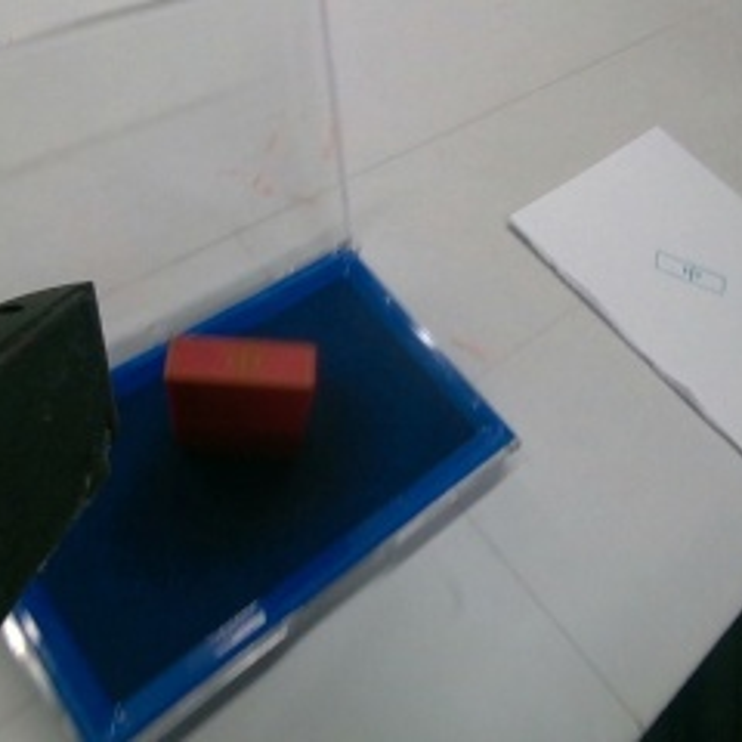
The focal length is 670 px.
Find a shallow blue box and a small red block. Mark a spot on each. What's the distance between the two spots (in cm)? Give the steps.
Shallow blue box: at (267, 536), depth ≈ 17.2 cm
Small red block: at (242, 397), depth ≈ 15.6 cm
Offset across the image ≈ 3.6 cm
Depth offset = 17.2 - 15.6 = 1.6 cm
Total distance = sqrt(offset across the image^2 + depth offset^2) = sqrt(3.6^2 + 1.6^2) = 3.9 cm
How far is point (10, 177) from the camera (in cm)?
22.5
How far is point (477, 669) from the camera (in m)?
0.181
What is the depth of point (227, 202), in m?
0.238
